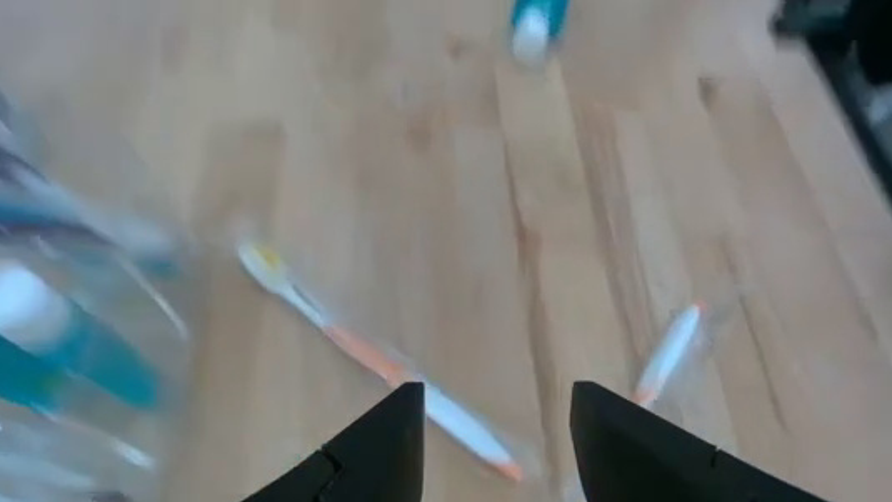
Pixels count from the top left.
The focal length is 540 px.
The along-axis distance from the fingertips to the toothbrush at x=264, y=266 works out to 6.9 in.
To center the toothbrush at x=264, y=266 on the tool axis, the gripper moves 4.1 in left and 0.9 in down.
